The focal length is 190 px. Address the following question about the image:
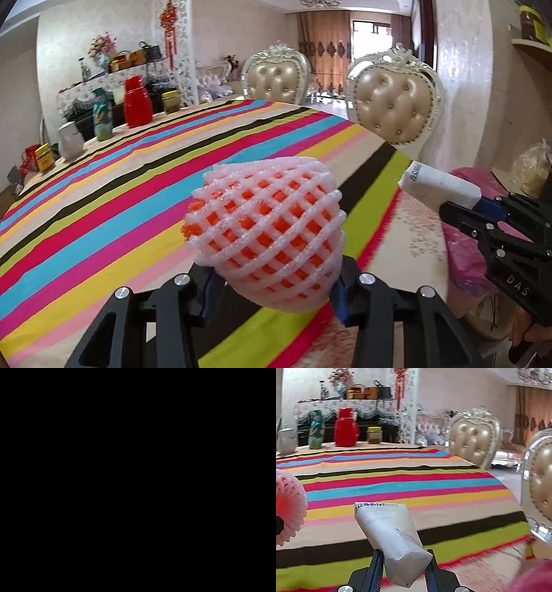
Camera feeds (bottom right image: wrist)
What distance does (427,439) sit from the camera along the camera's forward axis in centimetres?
331.3

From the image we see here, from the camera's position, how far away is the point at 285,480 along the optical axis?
145mm

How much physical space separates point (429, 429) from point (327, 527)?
3446 millimetres

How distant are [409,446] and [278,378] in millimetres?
3548

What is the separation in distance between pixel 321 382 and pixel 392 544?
126.09 inches

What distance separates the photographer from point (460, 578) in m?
0.21

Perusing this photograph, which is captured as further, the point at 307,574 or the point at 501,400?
the point at 501,400

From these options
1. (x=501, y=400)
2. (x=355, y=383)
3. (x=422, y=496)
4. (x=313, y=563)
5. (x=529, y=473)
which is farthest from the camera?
(x=501, y=400)

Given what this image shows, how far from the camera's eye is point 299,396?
7.696 ft

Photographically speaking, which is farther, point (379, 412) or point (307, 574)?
point (379, 412)

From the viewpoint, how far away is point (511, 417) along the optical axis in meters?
5.10

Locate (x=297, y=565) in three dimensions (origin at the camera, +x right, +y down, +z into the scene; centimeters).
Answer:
(-15.8, 11.0, 20.1)

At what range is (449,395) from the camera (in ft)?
12.59

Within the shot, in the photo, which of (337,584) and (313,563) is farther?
(313,563)

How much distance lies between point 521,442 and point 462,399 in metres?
2.33

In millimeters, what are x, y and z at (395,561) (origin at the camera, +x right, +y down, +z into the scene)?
(-9, 42, 91)

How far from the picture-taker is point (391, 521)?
0.396 feet

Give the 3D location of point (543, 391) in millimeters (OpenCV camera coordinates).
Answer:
(3633, -2683, 4004)

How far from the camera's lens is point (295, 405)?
7.108 ft

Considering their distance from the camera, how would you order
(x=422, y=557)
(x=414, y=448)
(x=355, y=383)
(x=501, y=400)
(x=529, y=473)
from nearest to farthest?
(x=422, y=557) → (x=529, y=473) → (x=414, y=448) → (x=355, y=383) → (x=501, y=400)

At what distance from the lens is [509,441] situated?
497.7cm

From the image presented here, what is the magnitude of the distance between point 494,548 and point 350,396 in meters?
2.94

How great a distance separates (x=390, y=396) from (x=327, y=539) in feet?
10.02
